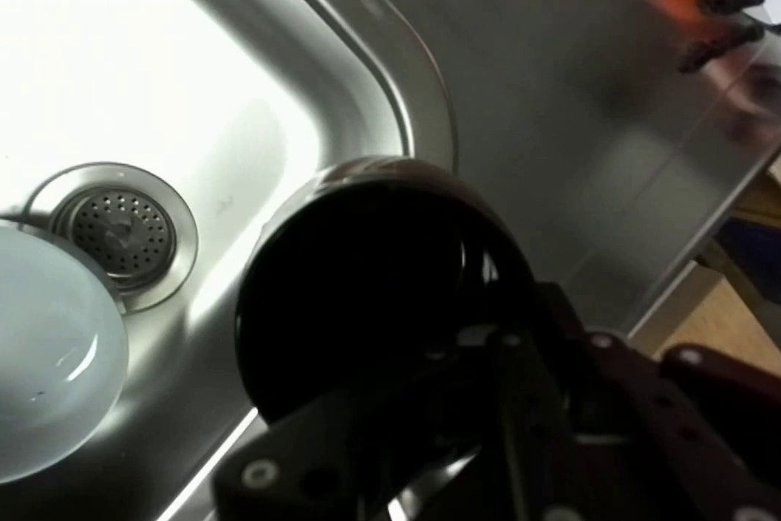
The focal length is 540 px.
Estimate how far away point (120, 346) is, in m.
0.394
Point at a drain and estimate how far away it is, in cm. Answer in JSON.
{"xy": [120, 228], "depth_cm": 40.8}
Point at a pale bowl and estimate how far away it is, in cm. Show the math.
Location: (19, 355)
Endpoints: (33, 227), (33, 474)
Size in pixels = 474 - 227 = 247 px
Actual size ≈ 17.8 cm
Depth = focal length * actual size / size in pixels = 540 * 17.8 / 247 = 38.9 cm
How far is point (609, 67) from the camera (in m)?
0.384
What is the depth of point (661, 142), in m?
0.357
